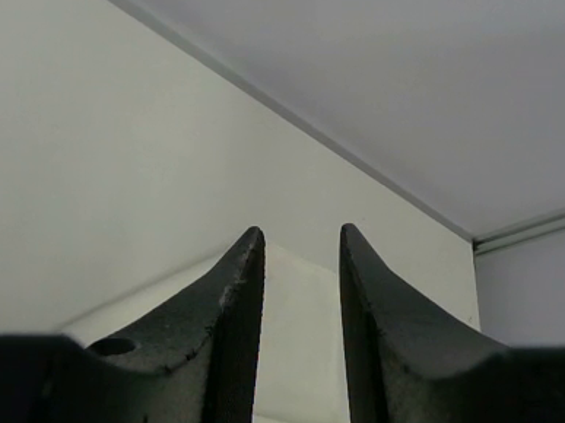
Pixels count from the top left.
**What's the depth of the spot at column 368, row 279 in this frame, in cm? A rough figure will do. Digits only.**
11

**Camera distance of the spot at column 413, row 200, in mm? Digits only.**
914

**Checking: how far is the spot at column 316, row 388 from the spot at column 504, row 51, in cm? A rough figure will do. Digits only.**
44

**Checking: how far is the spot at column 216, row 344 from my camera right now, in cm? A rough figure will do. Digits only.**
8

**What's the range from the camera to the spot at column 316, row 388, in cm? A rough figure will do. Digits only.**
64

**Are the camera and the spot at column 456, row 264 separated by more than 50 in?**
no

